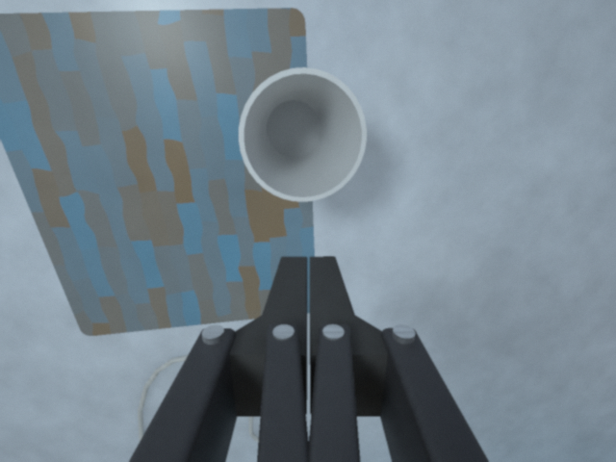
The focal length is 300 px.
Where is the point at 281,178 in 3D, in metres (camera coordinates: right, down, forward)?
(-0.019, -0.038, 0.216)

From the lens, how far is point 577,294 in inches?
15.00

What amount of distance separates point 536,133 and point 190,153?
0.331 meters

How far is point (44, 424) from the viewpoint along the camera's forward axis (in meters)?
0.367

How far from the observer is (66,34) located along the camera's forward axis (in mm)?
226

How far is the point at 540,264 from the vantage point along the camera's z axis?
35.7 centimetres

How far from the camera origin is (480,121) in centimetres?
28.5

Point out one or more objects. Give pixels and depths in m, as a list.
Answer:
- cup [302,134]: 0.268 m

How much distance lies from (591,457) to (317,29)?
800 mm

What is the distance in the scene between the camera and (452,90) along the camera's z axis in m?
0.272

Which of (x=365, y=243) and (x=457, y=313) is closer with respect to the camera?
(x=365, y=243)

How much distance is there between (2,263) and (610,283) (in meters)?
0.681

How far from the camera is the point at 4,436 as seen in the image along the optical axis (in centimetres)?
36.7

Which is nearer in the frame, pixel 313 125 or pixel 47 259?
pixel 313 125

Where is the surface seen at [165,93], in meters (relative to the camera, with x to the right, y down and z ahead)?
(-0.118, -0.113, 0.248)

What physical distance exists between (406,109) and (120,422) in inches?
19.27

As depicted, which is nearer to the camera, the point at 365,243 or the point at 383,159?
the point at 383,159

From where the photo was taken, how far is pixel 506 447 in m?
0.490
